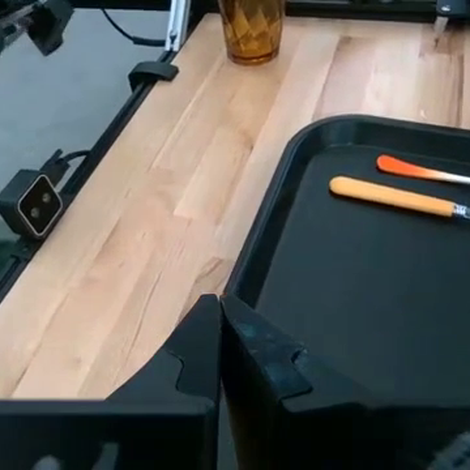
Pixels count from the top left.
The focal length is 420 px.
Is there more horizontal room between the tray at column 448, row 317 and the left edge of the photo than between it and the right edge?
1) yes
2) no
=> 1
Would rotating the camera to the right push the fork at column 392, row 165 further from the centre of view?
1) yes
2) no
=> 2
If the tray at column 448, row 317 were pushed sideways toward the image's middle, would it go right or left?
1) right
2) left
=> 2
